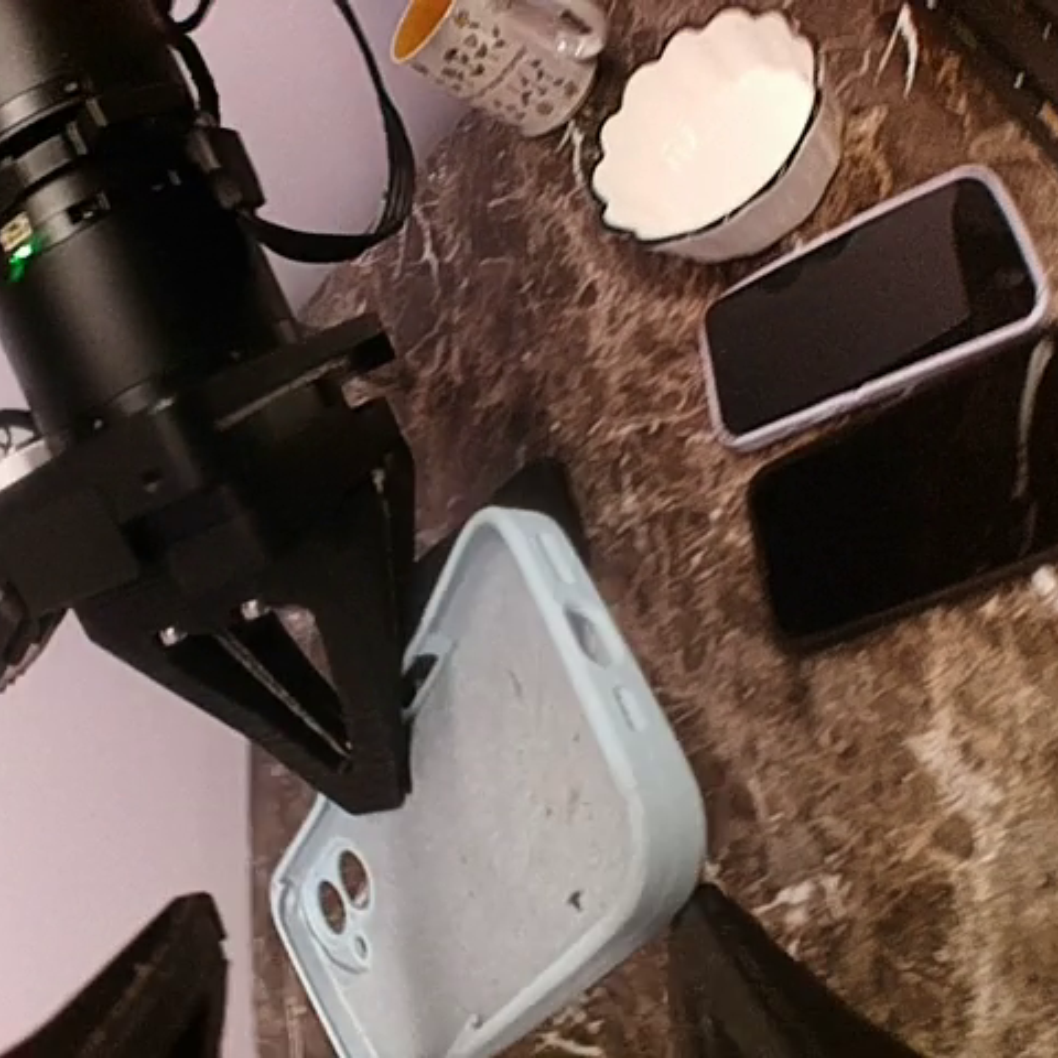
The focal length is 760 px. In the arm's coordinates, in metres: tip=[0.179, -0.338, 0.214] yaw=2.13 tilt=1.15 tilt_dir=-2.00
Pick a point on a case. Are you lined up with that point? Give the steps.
Case: pixel (543, 847)
Where the gripper would land if lowered vertically: (597, 916)
Offset right in the image ≈ -0.012 m
Offset up in the image ≈ 0.012 m
Image right, in the arm's axes = (cos(yaw), sin(yaw)) = (cos(2.13), sin(2.13)) = (-0.531, 0.848)
Image up, in the arm's axes = (-sin(yaw), cos(yaw)) = (-0.848, -0.531)
Move = offset right · image right + offset up · image up = -0.012 · (-0.531, 0.848) + 0.012 · (-0.848, -0.531) = (-0.004, -0.017) m
Goal = tip + move = (0.179, -0.338) + (-0.004, -0.017) = (0.175, -0.355) m
Length of the move = √((-0.004)² + (-0.017)²) = 0.017 m
Lined up (within 0.02 m)? 0.017 < 0.02, so yes
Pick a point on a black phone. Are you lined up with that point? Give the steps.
Black phone: pixel (1003, 468)
Where the gripper would land if lowered vertically: (597, 916)
Offset right in the image ≈ 0.066 m
Offset up in the image ≈ 0.112 m
Image right, in the arm's axes = (cos(yaw), sin(yaw)) = (cos(2.13), sin(2.13)) = (-0.531, 0.848)
Image up, in the arm's axes = (-sin(yaw), cos(yaw)) = (-0.848, -0.531)
Move = offset right · image right + offset up · image up = 0.066 · (-0.531, 0.848) + 0.112 · (-0.848, -0.531) = (-0.130, -0.004) m
Goal = tip + move = (0.179, -0.338) + (-0.130, -0.004) = (0.049, -0.342) m
Length of the move = √((-0.130)² + (-0.004)²) = 0.130 m
Lined up (within 0.02 m)? 0.130 ≥ 0.02, so no
